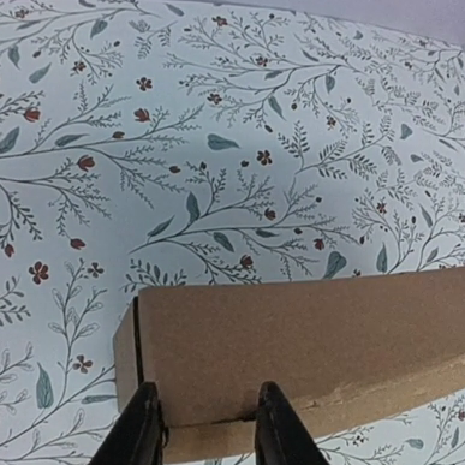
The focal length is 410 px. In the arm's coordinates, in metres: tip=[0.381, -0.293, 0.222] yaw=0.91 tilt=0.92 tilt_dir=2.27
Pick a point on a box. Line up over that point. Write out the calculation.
Box: pixel (362, 350)
Spot straight below the gripper: (206, 402)
Offset right in the image ≈ 0.052 m
Offset up in the image ≈ 0.013 m
Image right, in the arm's axes = (cos(yaw), sin(yaw)) = (cos(0.91), sin(0.91)) = (0.614, 0.790)
Image up, in the arm's axes = (-sin(yaw), cos(yaw)) = (-0.790, 0.614)
Move = offset right * image right + offset up * image up = 0.052 * (0.614, 0.790) + 0.013 * (-0.790, 0.614) = (0.022, 0.049) m
Goal = tip + move = (0.381, -0.293) + (0.022, 0.049) = (0.403, -0.244) m
Length of the move = sqrt(0.022^2 + 0.049^2) = 0.054 m
Already lined up (within 0.02 m)? 0.054 >= 0.02, so no
